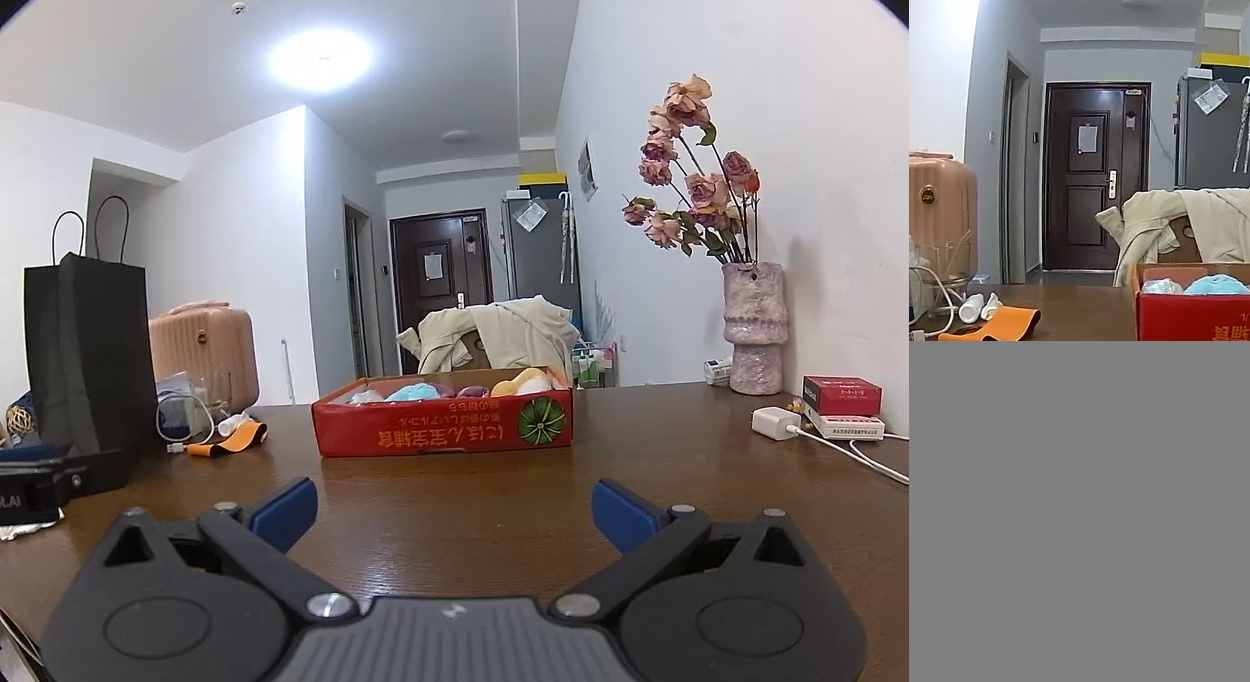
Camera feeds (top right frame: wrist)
### Find the depth of the orange strap at pixel column 992, row 328. Answer in m.
0.55 m

### Find the depth of point column 1118, row 326. Answer in m.
0.58 m

### Find the depth of point column 1028, row 256. Answer in m.
4.70 m

